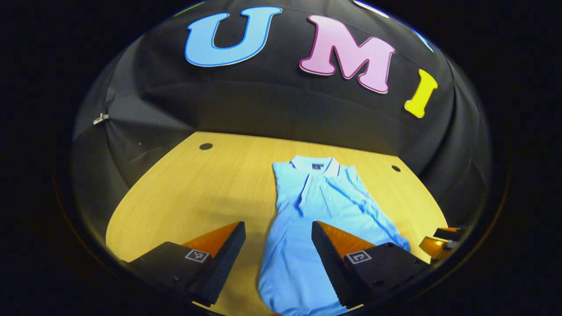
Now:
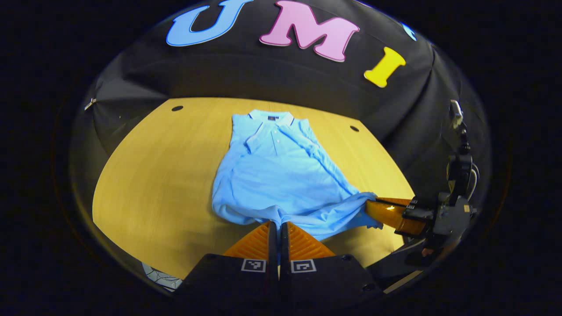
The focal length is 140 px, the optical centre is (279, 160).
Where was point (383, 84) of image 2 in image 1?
[422, 114]
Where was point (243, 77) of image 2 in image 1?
[281, 114]
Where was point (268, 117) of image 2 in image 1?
[313, 166]
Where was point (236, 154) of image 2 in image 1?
[286, 219]
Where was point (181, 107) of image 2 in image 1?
[211, 145]
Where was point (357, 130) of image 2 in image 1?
[399, 169]
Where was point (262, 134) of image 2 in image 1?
[311, 190]
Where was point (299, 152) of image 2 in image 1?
[352, 209]
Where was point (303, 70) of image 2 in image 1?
[346, 107]
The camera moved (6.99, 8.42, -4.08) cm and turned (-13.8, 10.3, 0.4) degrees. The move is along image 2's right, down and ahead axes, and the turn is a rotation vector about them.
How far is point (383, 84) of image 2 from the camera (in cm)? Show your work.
In image 1: (422, 114)
Lens distortion: too large to triangulate
Estimated depth ≈ 44.9 cm
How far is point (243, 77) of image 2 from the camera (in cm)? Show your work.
In image 1: (281, 114)
Lens distortion: too large to triangulate
Estimated depth ≈ 45.5 cm
